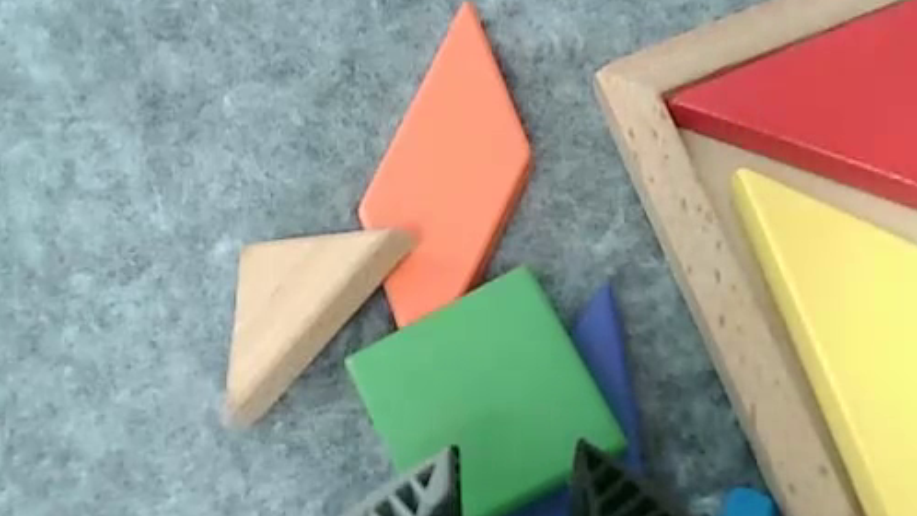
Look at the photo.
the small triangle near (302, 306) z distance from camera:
15 cm
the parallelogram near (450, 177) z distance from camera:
16 cm
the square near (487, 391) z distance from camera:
14 cm
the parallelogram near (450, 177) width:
3 cm
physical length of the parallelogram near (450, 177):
5 cm
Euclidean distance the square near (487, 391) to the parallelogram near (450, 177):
5 cm
